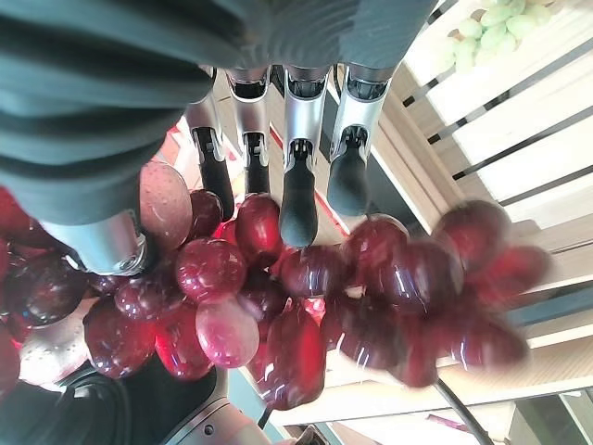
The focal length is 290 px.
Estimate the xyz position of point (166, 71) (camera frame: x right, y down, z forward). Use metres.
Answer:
(-0.019, -0.027, 0.049)

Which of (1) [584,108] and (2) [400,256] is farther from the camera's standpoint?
(1) [584,108]

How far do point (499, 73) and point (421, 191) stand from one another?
0.176 metres

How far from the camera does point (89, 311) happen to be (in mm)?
107

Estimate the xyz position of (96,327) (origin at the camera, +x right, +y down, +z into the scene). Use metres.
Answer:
(-0.064, 0.031, 0.102)

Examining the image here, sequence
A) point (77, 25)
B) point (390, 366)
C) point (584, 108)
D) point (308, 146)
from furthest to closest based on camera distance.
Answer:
point (584, 108) → point (308, 146) → point (390, 366) → point (77, 25)

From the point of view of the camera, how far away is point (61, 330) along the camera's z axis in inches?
4.38

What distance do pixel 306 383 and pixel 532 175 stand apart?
0.505m

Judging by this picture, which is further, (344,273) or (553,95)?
(553,95)

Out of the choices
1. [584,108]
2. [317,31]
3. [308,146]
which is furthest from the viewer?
[584,108]

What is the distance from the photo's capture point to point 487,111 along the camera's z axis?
0.417 m

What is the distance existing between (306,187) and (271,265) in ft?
0.104

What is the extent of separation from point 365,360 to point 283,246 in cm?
4.6

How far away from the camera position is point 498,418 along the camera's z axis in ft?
1.384

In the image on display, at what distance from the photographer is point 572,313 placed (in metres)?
0.374

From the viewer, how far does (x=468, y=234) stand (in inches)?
3.71

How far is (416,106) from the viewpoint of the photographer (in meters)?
0.464

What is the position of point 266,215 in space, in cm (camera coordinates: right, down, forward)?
(-0.6, -0.8, 11.0)

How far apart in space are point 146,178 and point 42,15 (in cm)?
6.0

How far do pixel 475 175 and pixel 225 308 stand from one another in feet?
1.667

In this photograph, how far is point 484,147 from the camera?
443 mm

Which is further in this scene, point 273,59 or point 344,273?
point 344,273

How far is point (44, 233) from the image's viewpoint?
10.3cm
